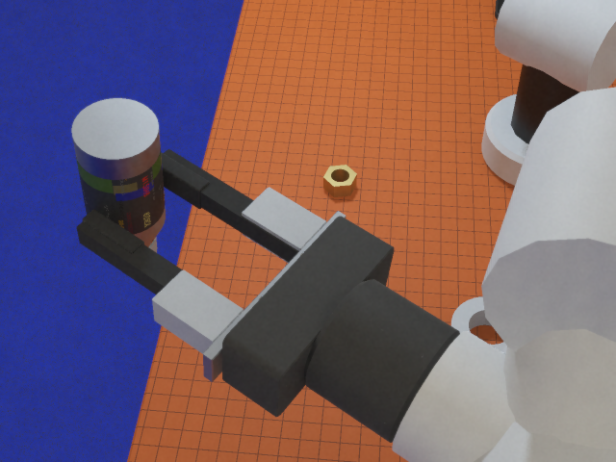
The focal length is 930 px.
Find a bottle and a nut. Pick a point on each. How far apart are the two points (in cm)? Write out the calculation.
Bottle: pixel (121, 166), depth ≈ 45.7 cm
Nut: pixel (343, 175), depth ≈ 82.0 cm
Offset in the image plane ≈ 12.4 cm
Depth offset = 82.0 - 45.7 = 36.3 cm
Straight-line distance = sqrt(offset in the image plane^2 + depth offset^2) = sqrt(12.4^2 + 36.3^2) = 38.4 cm
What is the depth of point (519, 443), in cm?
39.0
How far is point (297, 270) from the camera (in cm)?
45.6
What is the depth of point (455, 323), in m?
0.692
